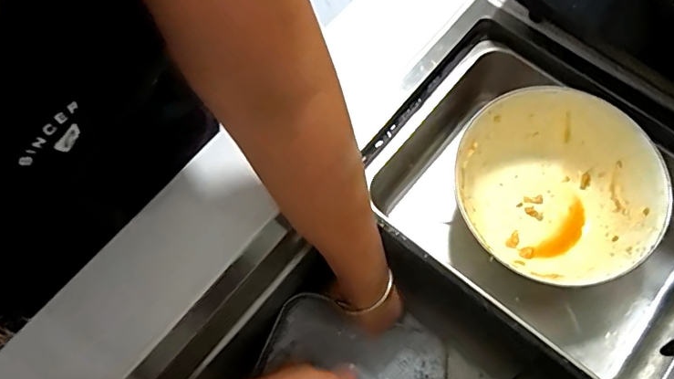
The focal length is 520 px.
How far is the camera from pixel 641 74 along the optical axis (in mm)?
468

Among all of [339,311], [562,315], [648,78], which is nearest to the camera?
[648,78]

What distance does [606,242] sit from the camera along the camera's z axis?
1.665 feet

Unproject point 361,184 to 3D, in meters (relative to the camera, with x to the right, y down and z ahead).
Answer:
(0.021, -0.003, 0.418)

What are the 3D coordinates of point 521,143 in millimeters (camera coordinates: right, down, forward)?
(208, -51, 568)

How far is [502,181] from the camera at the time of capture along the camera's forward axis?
1.856ft

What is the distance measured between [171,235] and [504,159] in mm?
356

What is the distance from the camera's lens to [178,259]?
19.28 inches

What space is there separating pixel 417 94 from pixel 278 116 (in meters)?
0.217

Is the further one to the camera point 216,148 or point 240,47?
point 216,148

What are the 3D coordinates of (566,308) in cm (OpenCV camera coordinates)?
(24.3, 12.5, 51.7)

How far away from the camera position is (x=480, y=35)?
0.558 m

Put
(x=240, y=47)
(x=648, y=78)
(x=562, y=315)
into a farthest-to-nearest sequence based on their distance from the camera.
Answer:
1. (x=562, y=315)
2. (x=648, y=78)
3. (x=240, y=47)

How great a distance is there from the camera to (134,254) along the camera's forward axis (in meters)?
0.487

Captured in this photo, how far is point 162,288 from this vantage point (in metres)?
0.481

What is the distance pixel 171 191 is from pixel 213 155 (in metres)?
0.052

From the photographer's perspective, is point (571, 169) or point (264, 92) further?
point (571, 169)

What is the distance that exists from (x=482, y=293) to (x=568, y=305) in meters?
0.138

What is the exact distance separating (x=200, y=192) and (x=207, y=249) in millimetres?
54

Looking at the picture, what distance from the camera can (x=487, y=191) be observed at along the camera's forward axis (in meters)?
0.564

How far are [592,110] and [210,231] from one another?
0.397 metres

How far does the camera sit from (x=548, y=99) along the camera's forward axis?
0.529m
